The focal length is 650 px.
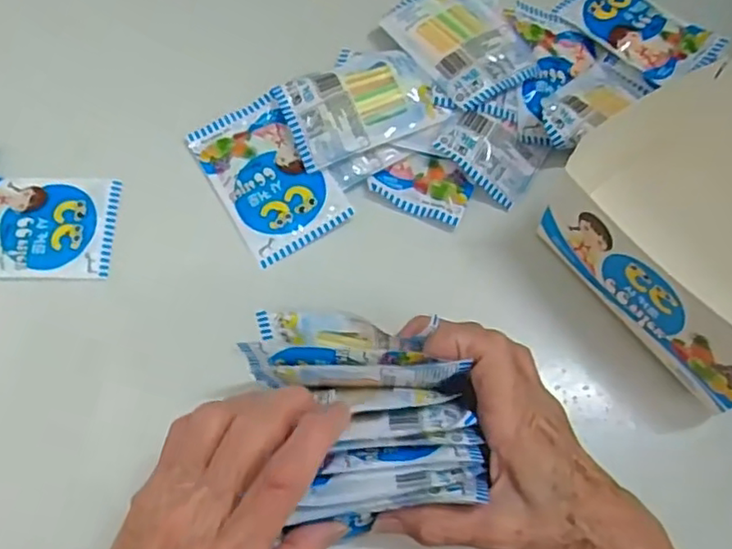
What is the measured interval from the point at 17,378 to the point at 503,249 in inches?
11.81

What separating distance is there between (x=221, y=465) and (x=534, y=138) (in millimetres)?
273

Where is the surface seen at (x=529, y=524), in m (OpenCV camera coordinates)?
(0.073, 0.111, 0.286)

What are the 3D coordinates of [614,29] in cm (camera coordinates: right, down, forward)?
(16.8, -16.5, 43.2)

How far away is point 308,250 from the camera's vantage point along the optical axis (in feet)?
1.279

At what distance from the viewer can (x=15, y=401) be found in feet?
1.263

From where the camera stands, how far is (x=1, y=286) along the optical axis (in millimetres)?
389

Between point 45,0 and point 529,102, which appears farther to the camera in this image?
point 45,0

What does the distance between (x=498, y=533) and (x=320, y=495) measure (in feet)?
0.267

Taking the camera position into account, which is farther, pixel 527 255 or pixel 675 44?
pixel 675 44

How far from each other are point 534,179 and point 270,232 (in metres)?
0.167

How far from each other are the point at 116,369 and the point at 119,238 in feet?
0.289

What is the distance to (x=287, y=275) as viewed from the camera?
15.31 inches

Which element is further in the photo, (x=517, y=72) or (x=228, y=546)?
(x=517, y=72)

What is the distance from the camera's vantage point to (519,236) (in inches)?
15.29

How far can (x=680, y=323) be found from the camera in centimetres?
31.6

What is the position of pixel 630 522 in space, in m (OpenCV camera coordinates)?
(0.120, 0.112, 0.290)

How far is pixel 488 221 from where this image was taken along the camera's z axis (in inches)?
15.51

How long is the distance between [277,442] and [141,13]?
0.387m

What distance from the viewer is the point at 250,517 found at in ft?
0.804

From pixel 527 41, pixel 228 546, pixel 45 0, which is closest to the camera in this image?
pixel 228 546

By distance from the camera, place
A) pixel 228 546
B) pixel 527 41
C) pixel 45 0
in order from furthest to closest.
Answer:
1. pixel 45 0
2. pixel 527 41
3. pixel 228 546

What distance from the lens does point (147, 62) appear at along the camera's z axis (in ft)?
1.657
